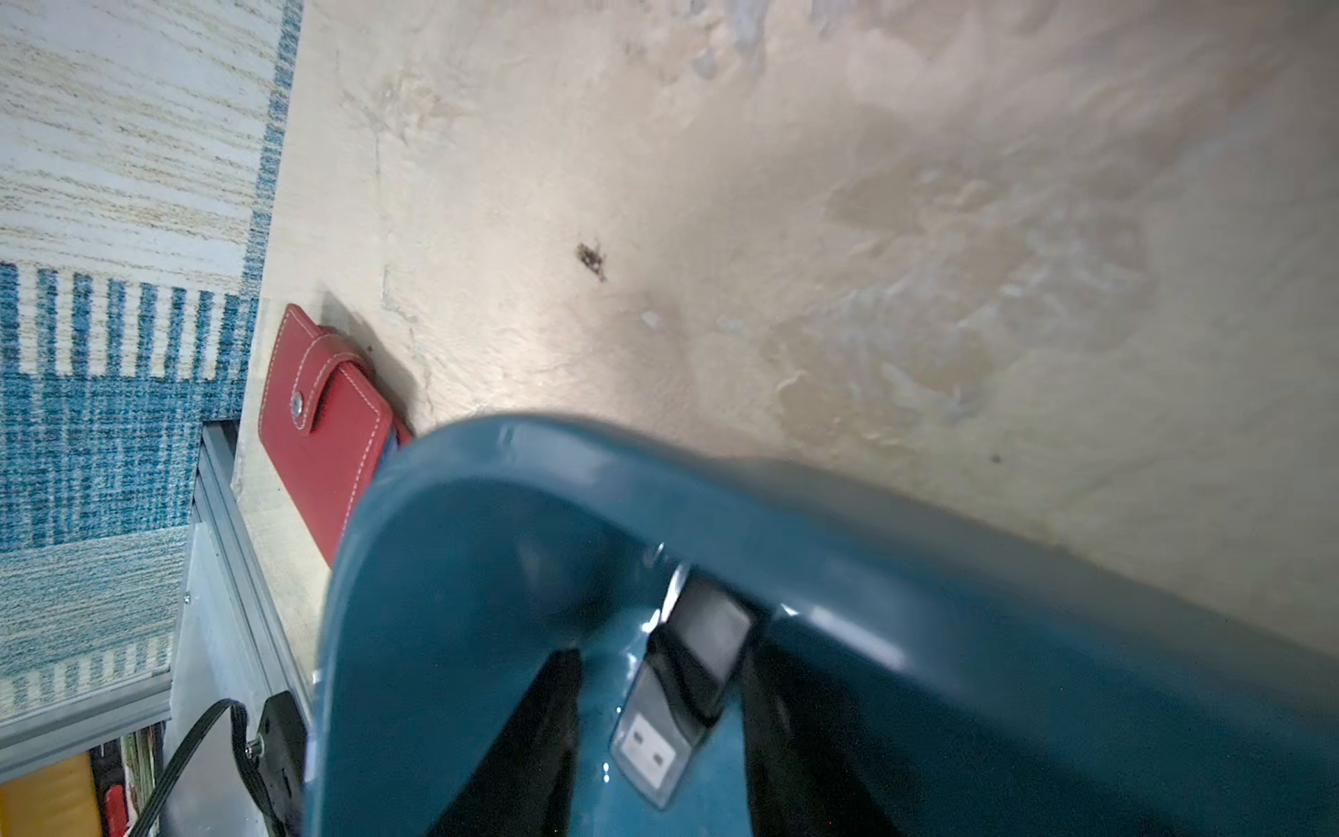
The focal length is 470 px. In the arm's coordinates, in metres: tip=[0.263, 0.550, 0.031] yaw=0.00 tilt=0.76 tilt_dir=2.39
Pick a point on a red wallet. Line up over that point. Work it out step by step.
Red wallet: at (332, 428)
Going straight down, the gripper lands at: (703, 653)
Offset right in the picture ≈ -0.157 m
Offset up in the picture ≈ 0.046 m
Picture right, in the arm's axes = (cos(yaw), sin(yaw)) = (cos(0.00), sin(0.00)) = (1.000, 0.000)
Picture up, in the arm's axes = (-sin(yaw), cos(yaw)) = (0.000, 1.000)
Move = offset right × picture right + offset up × picture up = -0.157 × (1.000, 0.000) + 0.046 × (0.000, 1.000) = (-0.157, 0.046) m
Target = tip + move = (0.263, 0.550) + (-0.157, 0.046) = (0.106, 0.596) m
Length of the move = √((-0.157)² + 0.046²) = 0.164 m
Lined up already (within 0.02 m)? 0.164 ≥ 0.02, so no
